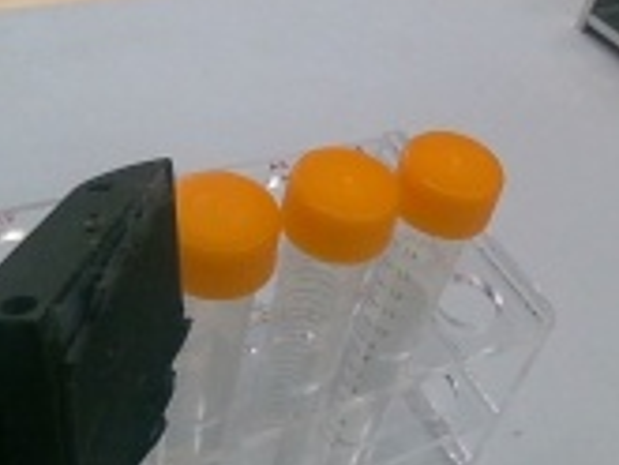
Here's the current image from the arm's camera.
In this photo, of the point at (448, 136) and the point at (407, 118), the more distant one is the point at (407, 118).
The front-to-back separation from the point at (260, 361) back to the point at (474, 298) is 0.028 meters.
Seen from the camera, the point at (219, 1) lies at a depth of 0.421 meters.
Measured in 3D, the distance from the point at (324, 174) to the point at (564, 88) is 0.310 meters.
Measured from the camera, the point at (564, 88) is 0.420 meters away.
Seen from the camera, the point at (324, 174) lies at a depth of 0.147 meters.
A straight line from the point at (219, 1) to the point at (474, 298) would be 0.272 meters long.
